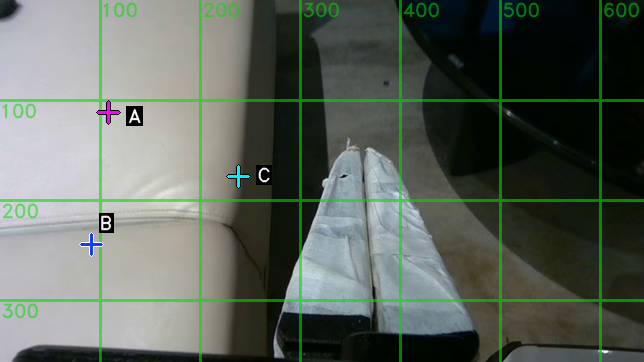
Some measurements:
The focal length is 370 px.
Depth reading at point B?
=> 0.367 metres.
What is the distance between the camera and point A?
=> 0.459 metres.
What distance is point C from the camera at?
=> 0.424 metres.
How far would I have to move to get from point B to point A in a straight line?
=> 0.181 metres.
